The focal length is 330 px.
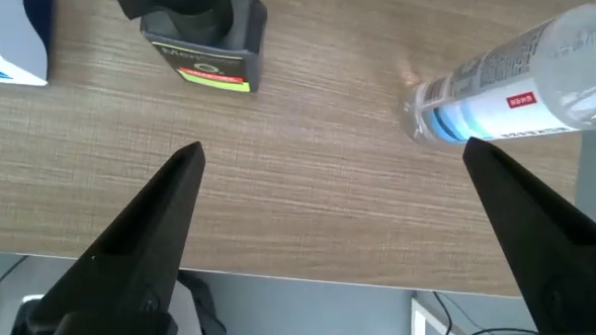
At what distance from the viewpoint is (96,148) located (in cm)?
26.4

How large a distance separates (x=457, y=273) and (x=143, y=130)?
1.006ft

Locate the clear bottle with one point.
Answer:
(530, 78)

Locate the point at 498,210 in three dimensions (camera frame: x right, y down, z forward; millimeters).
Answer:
(63, 13, 101)

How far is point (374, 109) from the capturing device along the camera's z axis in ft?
0.960

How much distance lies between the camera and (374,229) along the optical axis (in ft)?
0.961

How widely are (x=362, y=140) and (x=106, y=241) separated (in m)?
0.241

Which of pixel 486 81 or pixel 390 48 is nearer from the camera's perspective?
pixel 486 81

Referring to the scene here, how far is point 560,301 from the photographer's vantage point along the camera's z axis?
0.074 meters

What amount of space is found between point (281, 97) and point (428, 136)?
12.5 centimetres

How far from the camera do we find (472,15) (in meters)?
0.305

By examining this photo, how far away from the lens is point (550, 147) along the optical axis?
1.035 feet

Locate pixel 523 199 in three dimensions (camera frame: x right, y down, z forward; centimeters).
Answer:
(6.1, 0.9, 8.7)

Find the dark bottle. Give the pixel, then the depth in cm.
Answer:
[201,37], 16.8 cm

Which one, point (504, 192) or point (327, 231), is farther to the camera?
point (327, 231)

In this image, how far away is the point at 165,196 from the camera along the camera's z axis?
91 mm

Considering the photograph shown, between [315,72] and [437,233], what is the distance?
184mm

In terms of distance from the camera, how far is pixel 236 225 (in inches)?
10.93

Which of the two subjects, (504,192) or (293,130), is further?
(293,130)
